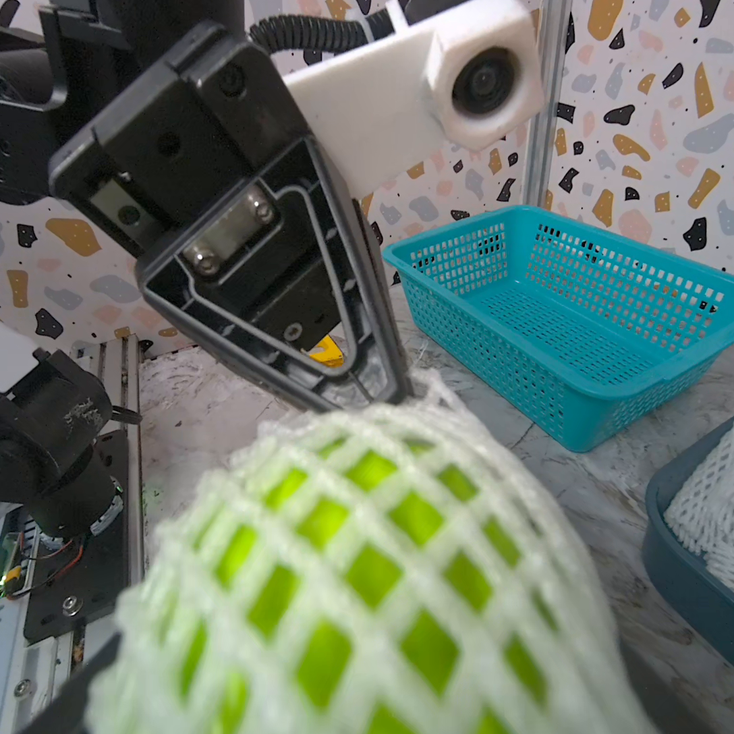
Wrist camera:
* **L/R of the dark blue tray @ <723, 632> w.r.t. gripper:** right
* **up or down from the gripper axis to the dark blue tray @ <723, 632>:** down
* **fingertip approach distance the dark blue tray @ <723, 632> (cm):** 11.8
